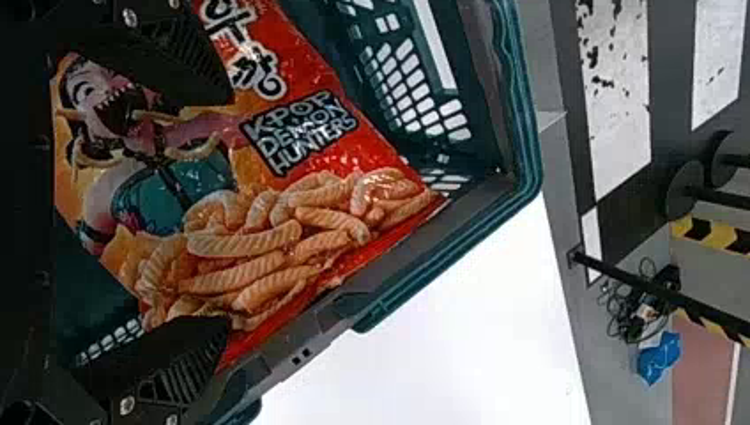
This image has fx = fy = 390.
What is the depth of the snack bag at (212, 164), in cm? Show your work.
Physical size ~ 14.7 cm
Endpoints: (92, 253), (334, 74)
Apparent size = sqrt((334 - 92)**2 + (253 - 74)**2) = 301 px
Depth = focal length * physical size / apparent size = 390 * 14.7 / 301 = 19.0 cm
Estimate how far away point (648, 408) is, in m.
2.71
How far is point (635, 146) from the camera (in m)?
1.76
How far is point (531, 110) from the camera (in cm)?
17.8
